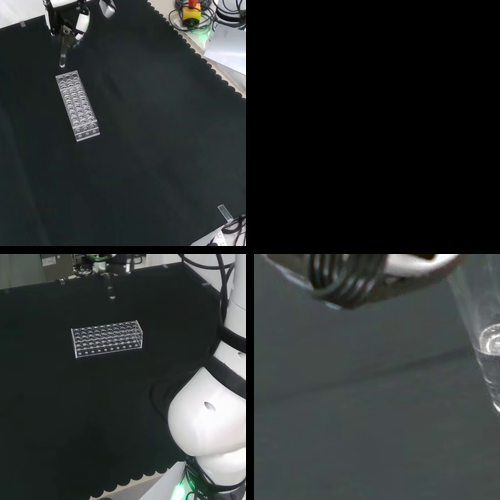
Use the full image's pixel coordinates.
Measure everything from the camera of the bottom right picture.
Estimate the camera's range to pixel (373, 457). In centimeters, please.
45.6 cm
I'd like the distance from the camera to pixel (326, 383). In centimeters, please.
51.5 cm
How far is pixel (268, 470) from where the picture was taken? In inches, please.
18.0 in
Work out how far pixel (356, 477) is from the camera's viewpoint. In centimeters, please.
44.5 cm
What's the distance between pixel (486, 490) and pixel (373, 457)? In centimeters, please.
8.7 cm
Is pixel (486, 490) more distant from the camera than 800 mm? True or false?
false
